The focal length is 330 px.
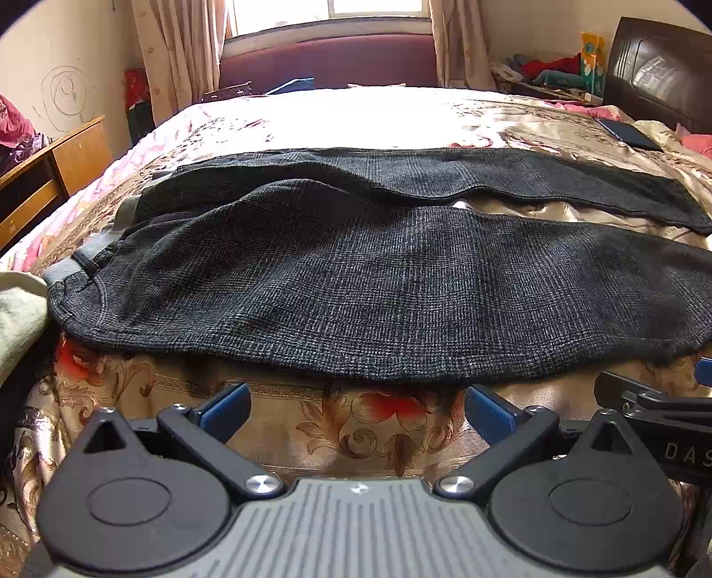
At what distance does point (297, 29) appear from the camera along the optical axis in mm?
1638

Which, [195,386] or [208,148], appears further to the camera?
[208,148]

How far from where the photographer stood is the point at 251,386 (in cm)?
17.3

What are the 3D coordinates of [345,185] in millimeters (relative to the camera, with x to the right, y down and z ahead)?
(-11, -113, 295)

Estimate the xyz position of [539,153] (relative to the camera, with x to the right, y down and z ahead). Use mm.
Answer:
(277, -234, 413)

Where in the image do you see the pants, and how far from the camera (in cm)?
(365, 285), 22.3 cm

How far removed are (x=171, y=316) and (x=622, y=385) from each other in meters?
0.268

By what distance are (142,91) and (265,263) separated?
2496 mm

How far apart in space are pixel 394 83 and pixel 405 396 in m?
2.200

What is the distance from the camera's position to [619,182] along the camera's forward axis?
365 millimetres

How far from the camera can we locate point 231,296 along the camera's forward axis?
0.699 feet

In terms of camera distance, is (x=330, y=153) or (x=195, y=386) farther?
(x=330, y=153)

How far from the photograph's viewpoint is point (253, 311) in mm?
194

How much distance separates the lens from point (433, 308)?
0.209 metres

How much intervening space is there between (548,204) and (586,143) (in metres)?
0.406

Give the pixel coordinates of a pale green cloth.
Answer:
[20,320]

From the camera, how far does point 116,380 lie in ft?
0.577

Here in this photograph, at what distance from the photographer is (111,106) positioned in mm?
1483

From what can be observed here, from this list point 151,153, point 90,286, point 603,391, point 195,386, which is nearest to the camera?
point 603,391

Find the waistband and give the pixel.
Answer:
(67, 271)

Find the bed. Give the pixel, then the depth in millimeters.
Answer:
[383, 427], 167 millimeters
